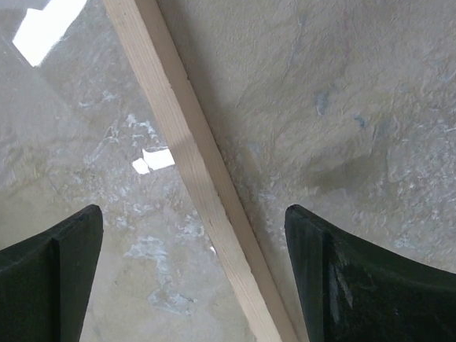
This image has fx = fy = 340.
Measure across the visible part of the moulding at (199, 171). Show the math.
Physical size ≈ 2.3 cm
Endpoints: (182, 179), (223, 162)
Apparent size = √((223 - 182)² + (179 - 162)²) = 44 px
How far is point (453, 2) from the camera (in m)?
0.12
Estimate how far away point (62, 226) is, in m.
0.12
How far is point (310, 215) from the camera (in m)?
0.13
